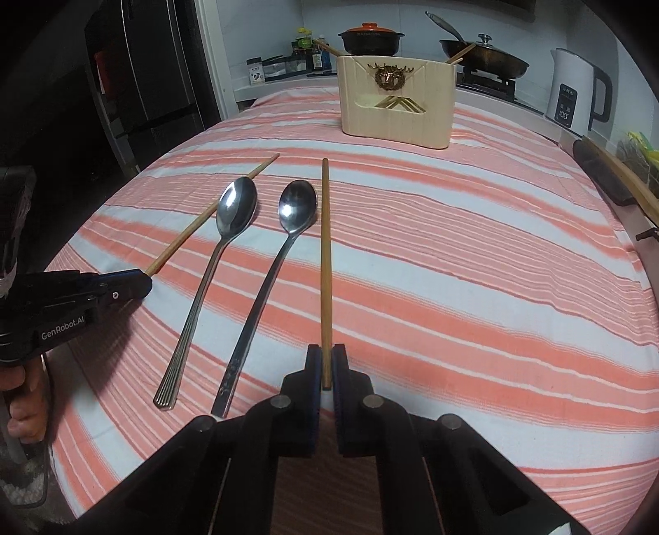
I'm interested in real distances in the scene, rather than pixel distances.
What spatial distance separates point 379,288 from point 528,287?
0.369 feet

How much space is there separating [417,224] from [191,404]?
0.197 meters

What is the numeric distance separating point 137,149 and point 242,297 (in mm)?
1634

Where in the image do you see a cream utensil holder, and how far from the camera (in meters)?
(397, 103), 0.255 meters

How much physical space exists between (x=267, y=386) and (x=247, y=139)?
39.4 cm

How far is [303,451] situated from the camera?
0.060 m

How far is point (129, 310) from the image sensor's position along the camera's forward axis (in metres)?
0.159

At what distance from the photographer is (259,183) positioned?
0.822 ft

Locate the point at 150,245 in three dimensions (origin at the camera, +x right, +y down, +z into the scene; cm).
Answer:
(-17.8, -4.0, 21.0)

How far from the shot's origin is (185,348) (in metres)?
0.136

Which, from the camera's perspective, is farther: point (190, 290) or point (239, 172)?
point (239, 172)

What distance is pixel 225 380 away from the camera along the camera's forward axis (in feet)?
0.398

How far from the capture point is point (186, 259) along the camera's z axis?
0.188 metres

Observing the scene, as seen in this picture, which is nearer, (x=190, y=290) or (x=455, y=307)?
(x=455, y=307)

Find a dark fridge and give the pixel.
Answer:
[144,82]

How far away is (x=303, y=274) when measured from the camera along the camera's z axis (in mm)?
163

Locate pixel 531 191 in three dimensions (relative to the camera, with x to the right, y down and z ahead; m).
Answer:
(0.244, -0.110, 0.209)

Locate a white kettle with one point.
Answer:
[577,95]

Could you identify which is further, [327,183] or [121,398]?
[327,183]

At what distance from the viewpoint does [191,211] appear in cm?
23.5
